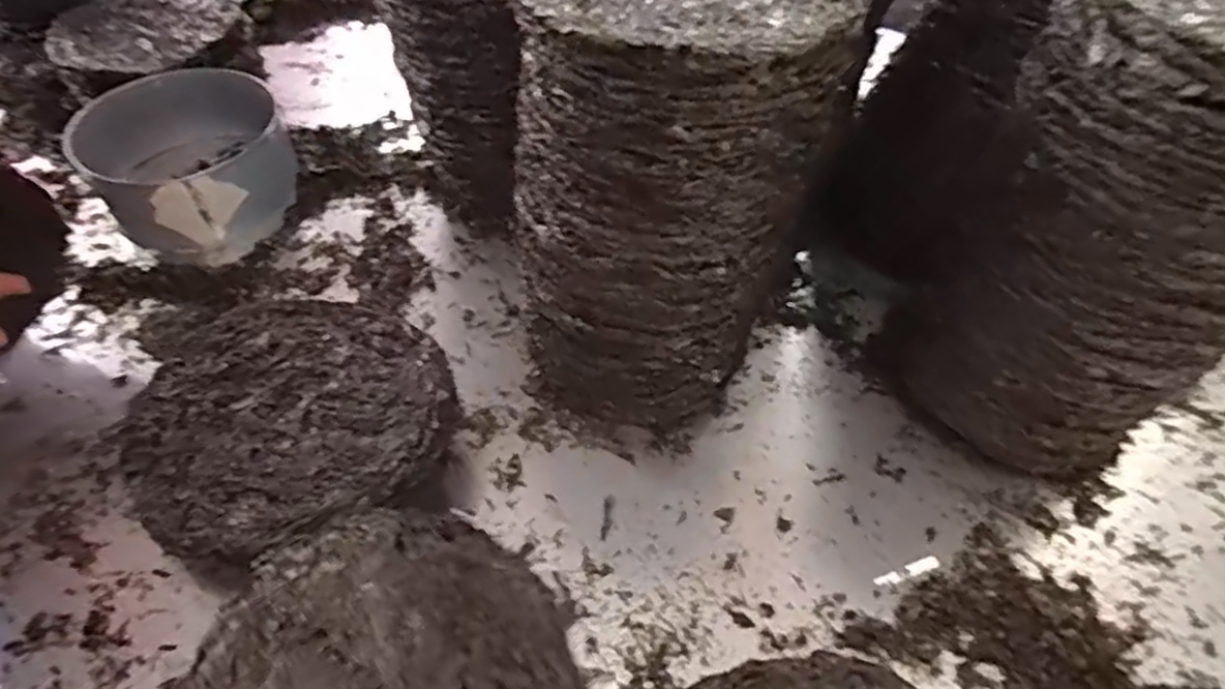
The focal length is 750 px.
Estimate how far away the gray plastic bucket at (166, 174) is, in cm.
76.6
